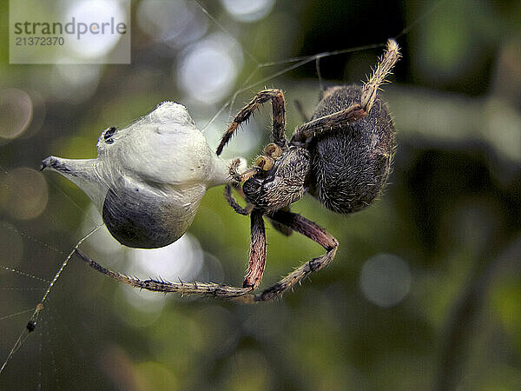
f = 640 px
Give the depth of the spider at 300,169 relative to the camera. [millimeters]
Approx. 64 millimeters
